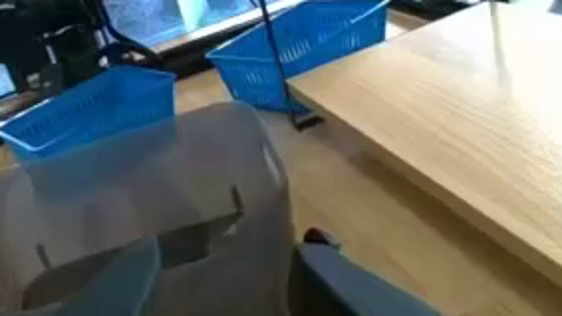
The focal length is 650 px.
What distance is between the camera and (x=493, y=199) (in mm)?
334

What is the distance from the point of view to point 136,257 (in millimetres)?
93

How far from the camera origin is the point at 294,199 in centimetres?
45.7

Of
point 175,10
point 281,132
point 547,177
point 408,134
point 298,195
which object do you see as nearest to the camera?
point 547,177

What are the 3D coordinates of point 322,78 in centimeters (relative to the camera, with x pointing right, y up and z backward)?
(3.1, 6.3, -52.4)

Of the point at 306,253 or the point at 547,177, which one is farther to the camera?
the point at 547,177

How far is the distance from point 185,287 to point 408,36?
331 mm

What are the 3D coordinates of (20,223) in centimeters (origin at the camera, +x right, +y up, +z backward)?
(-18.0, -4.6, -42.3)

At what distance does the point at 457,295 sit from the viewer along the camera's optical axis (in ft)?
1.15

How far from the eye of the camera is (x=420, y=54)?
0.52 metres

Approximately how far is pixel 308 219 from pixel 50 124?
0.30m

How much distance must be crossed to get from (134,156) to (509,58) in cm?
26.9

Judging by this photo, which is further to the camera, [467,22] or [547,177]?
[467,22]

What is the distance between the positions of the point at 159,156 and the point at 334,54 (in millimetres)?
232

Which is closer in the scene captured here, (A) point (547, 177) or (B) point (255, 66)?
(A) point (547, 177)

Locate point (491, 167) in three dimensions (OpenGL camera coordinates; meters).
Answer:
(0.107, -0.005, -0.360)

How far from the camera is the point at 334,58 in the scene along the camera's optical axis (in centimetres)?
60.4

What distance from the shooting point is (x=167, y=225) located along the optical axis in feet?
1.50

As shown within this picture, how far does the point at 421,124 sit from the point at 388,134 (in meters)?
0.02

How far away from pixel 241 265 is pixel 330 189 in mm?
146

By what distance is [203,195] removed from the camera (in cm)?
45.5

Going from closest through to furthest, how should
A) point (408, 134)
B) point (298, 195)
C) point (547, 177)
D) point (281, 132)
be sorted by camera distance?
point (547, 177), point (408, 134), point (298, 195), point (281, 132)

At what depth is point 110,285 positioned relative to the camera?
0.269 ft
